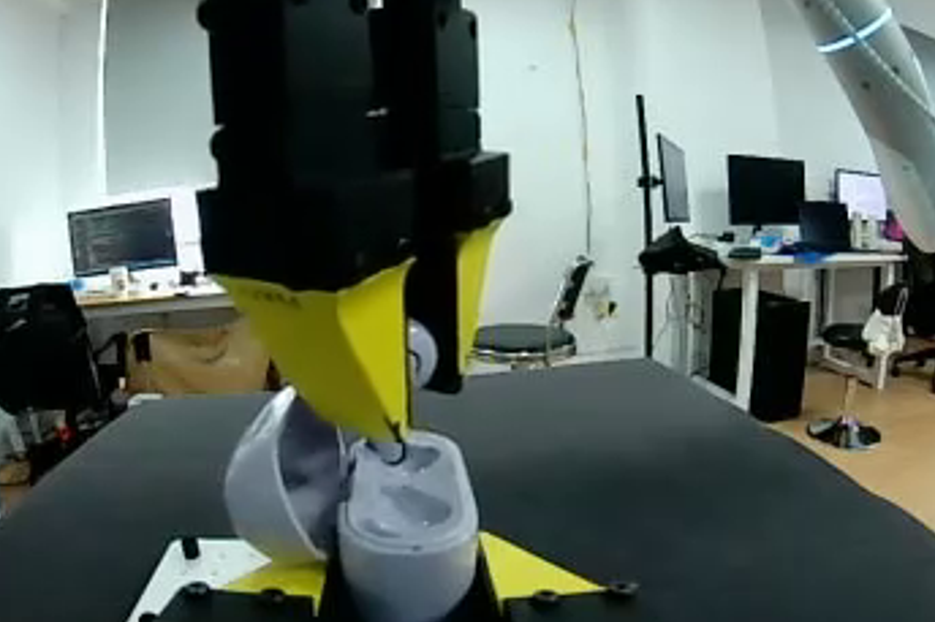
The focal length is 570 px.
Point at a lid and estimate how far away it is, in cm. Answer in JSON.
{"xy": [275, 479], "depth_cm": 9.5}
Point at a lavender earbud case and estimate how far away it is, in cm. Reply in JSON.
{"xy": [406, 536], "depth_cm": 9.1}
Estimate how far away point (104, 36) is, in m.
2.612
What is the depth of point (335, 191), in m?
0.068
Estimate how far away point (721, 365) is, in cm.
240.4
